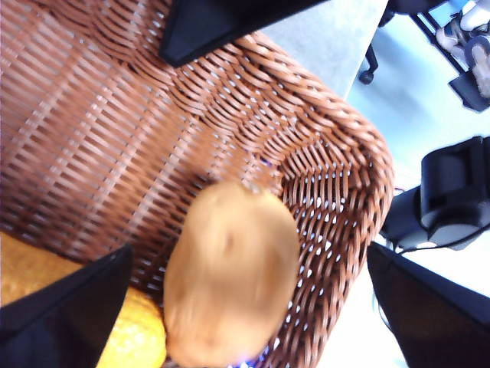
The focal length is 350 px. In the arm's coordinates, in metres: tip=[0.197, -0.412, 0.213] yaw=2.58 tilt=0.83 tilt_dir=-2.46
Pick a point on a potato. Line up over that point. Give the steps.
Potato: at (230, 281)
Going straight down, the gripper lands at: (208, 280)
Gap right in the picture ≈ 0.012 m
Gap up in the picture ≈ -0.001 m
Picture right, in the arm's axes = (cos(yaw), sin(yaw)) = (cos(2.58), sin(2.58)) = (-0.846, 0.533)
Picture up, in the arm's axes = (-sin(yaw), cos(yaw)) = (-0.533, -0.846)
Move = gap right × picture right + gap up × picture up = 0.012 × (-0.846, 0.533) + (-0.001) × (-0.533, -0.846) = (-0.010, 0.007) m
New position = tip + move = (0.197, -0.412) + (-0.010, 0.007) = (0.187, -0.405) m
Length of the move = √((-0.010)² + 0.007²) = 0.012 m
Lined up before the move (within 0.02 m)? 0.012 < 0.02, so yes
